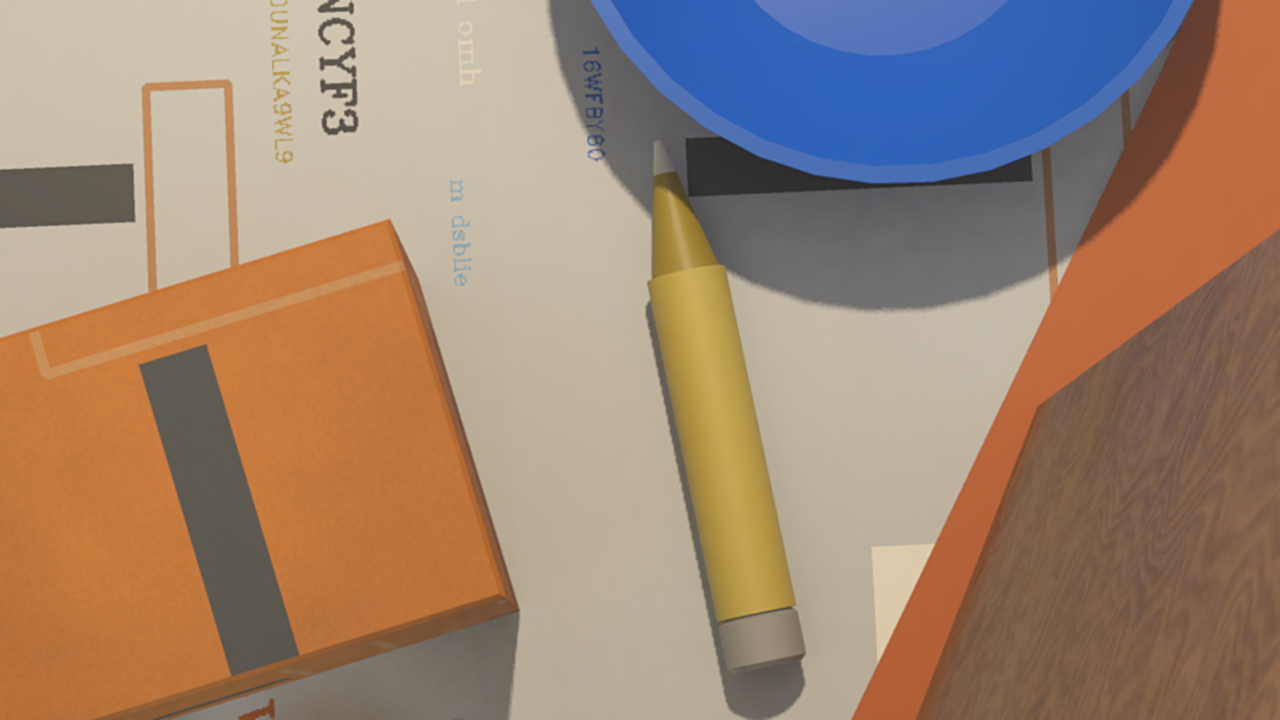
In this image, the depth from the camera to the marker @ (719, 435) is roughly 632 millimetres.
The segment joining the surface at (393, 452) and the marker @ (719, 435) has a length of 86 millimetres.
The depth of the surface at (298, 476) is 563 millimetres.
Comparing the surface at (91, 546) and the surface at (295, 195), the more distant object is the surface at (295, 195).
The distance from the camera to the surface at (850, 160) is 620 millimetres.
